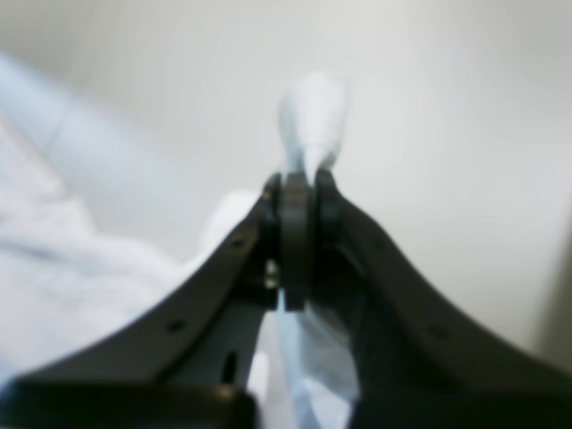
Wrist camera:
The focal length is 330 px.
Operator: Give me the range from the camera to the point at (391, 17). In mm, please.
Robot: Approximately 229 mm
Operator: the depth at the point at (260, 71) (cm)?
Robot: Approximately 25.7 cm
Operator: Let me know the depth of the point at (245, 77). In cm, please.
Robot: Approximately 26.0 cm
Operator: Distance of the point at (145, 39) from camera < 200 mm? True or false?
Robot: False
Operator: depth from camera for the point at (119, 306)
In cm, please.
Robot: Approximately 25.0 cm
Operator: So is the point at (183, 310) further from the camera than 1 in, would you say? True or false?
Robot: True
